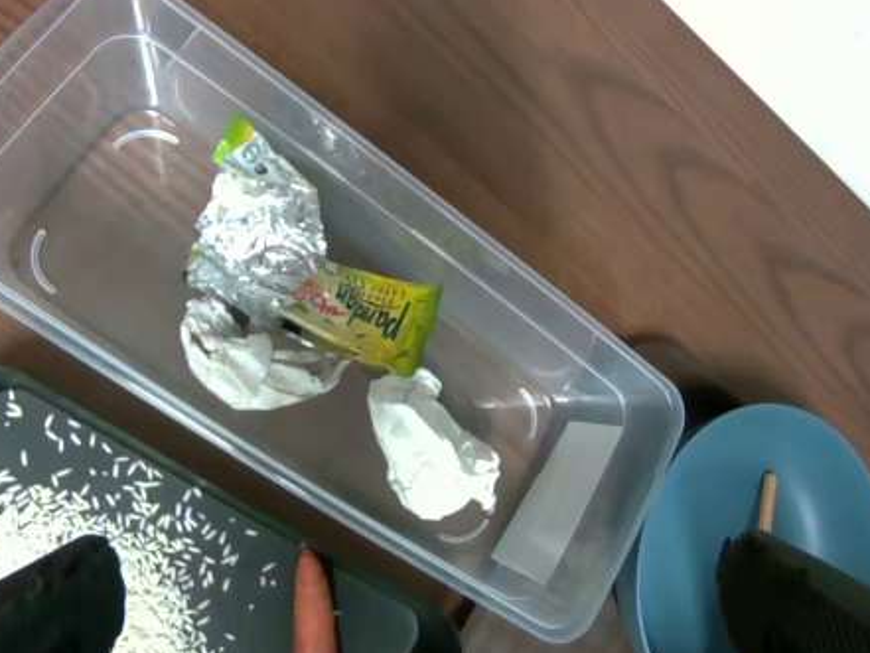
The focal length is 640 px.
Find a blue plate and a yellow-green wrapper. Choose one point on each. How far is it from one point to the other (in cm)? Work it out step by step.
Blue plate: at (760, 438), depth ≈ 41.6 cm
Yellow-green wrapper: at (365, 310), depth ≈ 32.2 cm
Offset in the image plane ≈ 26.2 cm
Depth offset = 41.6 - 32.2 = 9.4 cm
Distance = √(offset in the image plane² + depth offset²) = √(26.2² + 9.4²) = 27.8 cm
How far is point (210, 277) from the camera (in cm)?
31.0
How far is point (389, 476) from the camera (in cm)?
34.5
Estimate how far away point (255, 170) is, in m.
0.301
